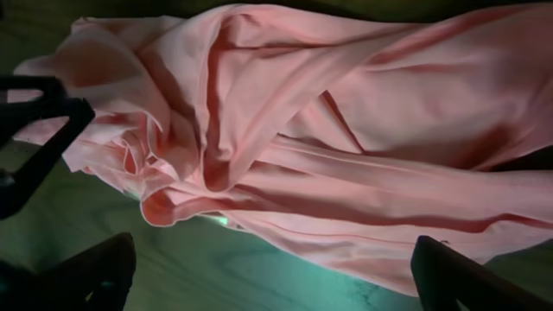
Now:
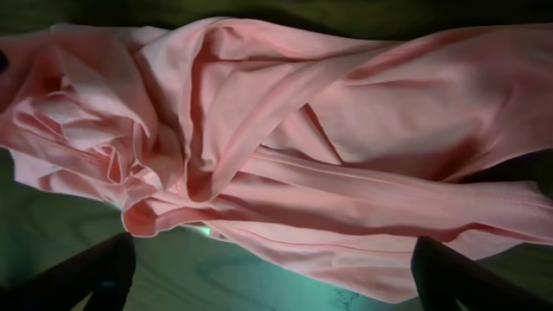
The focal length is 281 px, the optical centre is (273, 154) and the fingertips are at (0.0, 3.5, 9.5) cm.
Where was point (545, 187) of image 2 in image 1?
out of view
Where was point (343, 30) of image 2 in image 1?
[365, 13]
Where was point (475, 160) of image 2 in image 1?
[509, 147]
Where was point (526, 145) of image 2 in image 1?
out of view
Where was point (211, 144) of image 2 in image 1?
[228, 134]
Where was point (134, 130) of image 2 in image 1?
[148, 123]
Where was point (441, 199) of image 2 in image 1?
[470, 189]
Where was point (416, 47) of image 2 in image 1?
[443, 29]
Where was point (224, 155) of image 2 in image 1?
[241, 144]
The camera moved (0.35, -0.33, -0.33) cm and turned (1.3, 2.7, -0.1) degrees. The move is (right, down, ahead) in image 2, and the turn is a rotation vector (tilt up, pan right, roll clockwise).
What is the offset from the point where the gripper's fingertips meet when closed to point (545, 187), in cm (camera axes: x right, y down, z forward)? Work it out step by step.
Same point in image 1: out of view, so can't triangulate
Depth by eye ~ 16.6 cm
Right of the camera = (x - centre x) * depth / focal length = (545 - 273) * 16.6 / 281 = 16.1 cm
Down from the camera = (y - centre y) * depth / focal length = (187 - 154) * 16.6 / 281 = 1.9 cm
Offset = (right, down, depth) - fingertips = (16.1, 1.9, 16.6) - (0.0, 3.5, 9.5) = (16.1, -1.6, 7.1) cm
Would closing now pinch that exact spot? no
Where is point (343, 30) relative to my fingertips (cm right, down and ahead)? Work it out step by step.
Same point in image 1: (365, 13)
Lens distortion: small
Without the rotation = (365, 13) rotated by (-1.3, -2.7, 0.1) degrees = (350, 23)
Parallax in x = 350 - 343 = 7 px, too small to triangulate
Depth by eye ~ 19.4 cm
Right of the camera = (x - centre x) * depth / focal length = (343 - 273) * 19.4 / 281 = 4.8 cm
Down from the camera = (y - centre y) * depth / focal length = (30 - 154) * 19.4 / 281 = -8.6 cm
Offset = (right, down, depth) - fingertips = (4.8, -8.6, 19.4) - (0.0, 3.5, 9.5) = (4.8, -12.1, 9.9) cm
Would closing now pinch that exact spot? no
